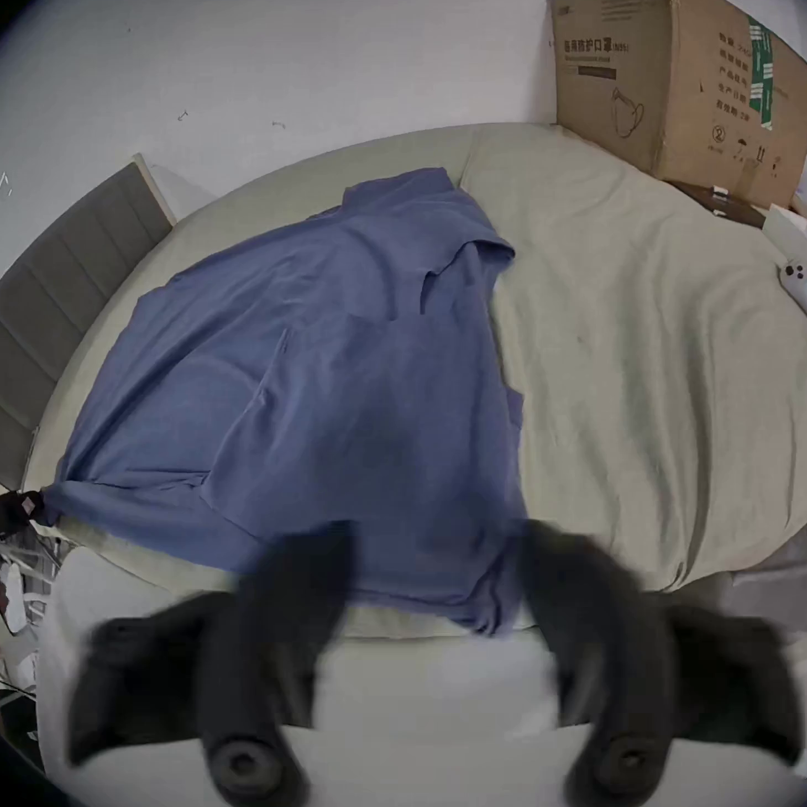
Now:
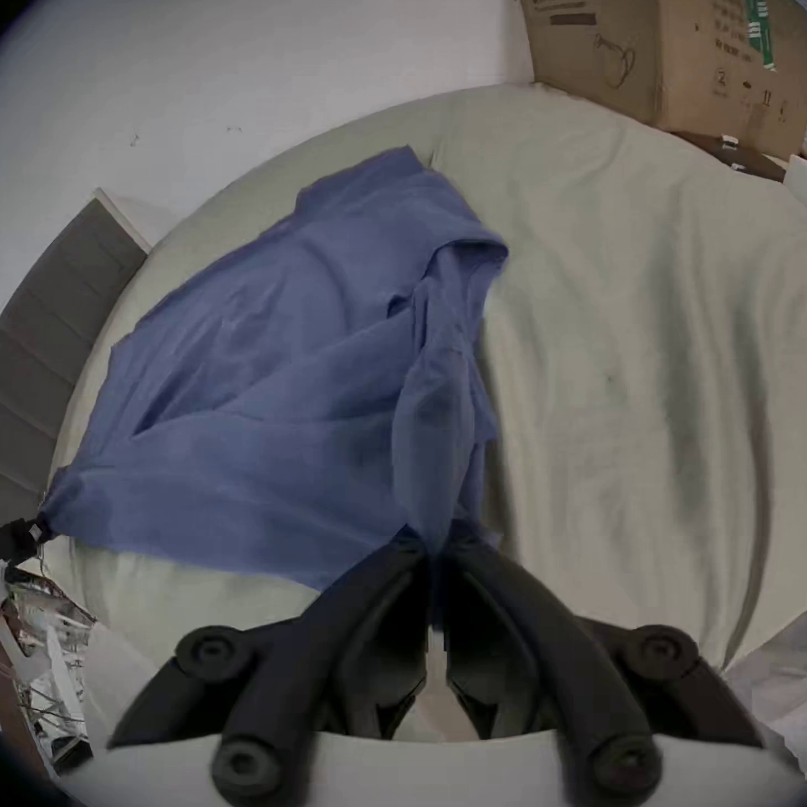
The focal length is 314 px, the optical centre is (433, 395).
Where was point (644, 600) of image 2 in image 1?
[606, 495]
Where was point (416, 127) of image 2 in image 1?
[449, 151]
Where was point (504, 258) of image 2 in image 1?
[512, 258]
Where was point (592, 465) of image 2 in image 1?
[564, 394]
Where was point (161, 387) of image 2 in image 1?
[204, 325]
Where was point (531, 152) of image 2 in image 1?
[543, 186]
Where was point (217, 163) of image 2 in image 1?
[257, 152]
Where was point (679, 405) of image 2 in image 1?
[632, 365]
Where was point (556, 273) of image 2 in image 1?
[549, 274]
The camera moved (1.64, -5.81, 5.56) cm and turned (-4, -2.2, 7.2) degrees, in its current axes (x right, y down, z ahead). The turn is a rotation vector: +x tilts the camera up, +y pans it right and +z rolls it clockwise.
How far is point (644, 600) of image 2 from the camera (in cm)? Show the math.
Same point in image 1: (606, 495)
Lens distortion: too large to triangulate
Depth by eye: about 9.9 cm
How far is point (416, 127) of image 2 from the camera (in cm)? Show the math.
Same point in image 1: (449, 151)
Lens distortion: too large to triangulate
Depth by eye: about 44.1 cm
